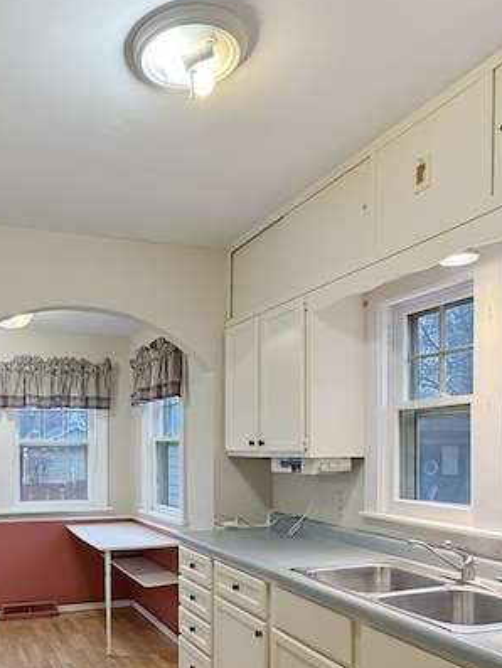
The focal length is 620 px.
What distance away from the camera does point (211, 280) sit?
382 cm

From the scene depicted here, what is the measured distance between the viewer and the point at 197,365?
380 centimetres

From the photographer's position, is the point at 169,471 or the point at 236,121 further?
the point at 169,471

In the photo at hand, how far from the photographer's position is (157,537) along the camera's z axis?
4.42 m

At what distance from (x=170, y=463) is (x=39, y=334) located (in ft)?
5.52

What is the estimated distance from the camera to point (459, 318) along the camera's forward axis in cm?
278

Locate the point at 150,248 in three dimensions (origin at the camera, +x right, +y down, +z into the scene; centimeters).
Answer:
(-60, -46, 367)

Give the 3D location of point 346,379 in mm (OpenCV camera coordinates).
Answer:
(428, 245, 3060)

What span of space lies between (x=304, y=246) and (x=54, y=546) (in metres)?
3.39

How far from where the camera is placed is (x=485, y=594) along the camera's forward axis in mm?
2099

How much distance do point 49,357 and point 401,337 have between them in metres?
3.43

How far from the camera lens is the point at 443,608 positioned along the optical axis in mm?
2168

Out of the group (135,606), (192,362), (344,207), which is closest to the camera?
(344,207)

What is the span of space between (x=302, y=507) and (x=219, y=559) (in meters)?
0.74

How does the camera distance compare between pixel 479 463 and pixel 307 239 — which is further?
pixel 307 239

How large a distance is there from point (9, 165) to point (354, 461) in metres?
2.07

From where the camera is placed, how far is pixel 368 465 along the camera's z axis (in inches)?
118

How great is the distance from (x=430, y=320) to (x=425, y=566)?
106cm

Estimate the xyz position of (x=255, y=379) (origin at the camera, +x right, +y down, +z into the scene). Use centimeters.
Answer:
(1, 27, 339)

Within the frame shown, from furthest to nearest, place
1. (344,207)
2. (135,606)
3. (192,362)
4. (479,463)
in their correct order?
1. (135,606)
2. (192,362)
3. (344,207)
4. (479,463)

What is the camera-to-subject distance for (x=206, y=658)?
2.89m

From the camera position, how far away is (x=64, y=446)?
5.43 m

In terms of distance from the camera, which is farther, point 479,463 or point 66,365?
point 66,365
